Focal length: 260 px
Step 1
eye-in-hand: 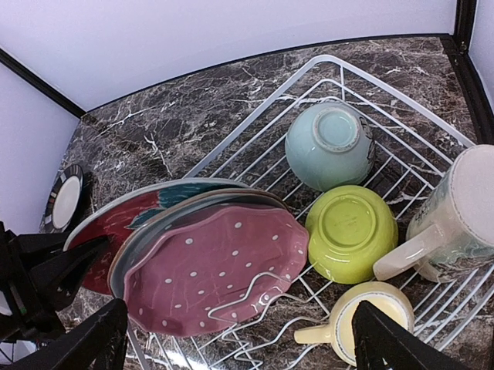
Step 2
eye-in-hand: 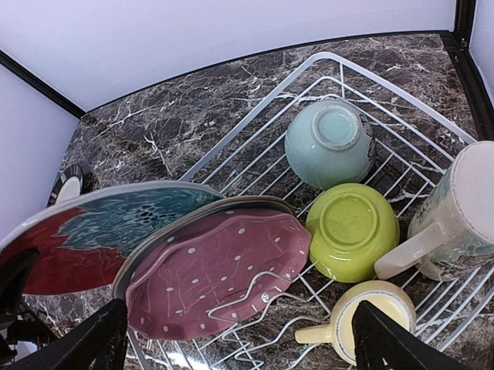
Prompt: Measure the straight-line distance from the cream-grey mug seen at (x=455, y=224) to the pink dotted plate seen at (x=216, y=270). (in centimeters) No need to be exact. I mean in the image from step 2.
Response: 20

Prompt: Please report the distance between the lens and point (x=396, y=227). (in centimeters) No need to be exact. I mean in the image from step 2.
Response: 23

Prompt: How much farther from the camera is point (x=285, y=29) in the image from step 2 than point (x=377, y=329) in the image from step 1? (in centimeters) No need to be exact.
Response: 40

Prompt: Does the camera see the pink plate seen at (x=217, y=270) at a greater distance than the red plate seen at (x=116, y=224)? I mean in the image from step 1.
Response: yes

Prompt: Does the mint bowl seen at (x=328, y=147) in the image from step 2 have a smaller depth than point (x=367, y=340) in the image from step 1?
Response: no

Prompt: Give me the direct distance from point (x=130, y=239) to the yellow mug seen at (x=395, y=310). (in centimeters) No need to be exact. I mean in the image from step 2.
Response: 22

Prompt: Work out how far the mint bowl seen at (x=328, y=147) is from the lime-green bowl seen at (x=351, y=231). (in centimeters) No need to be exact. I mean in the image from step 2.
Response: 9

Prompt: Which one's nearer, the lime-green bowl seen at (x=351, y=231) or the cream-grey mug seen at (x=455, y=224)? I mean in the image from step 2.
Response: cream-grey mug

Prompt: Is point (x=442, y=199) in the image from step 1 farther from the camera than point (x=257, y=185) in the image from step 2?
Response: no

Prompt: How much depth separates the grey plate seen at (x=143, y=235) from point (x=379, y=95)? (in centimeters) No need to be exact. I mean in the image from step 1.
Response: 17

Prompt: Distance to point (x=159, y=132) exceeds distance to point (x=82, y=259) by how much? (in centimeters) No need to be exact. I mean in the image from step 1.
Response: 38

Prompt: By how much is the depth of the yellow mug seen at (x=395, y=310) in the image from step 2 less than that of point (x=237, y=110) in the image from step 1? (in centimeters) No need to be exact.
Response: 33

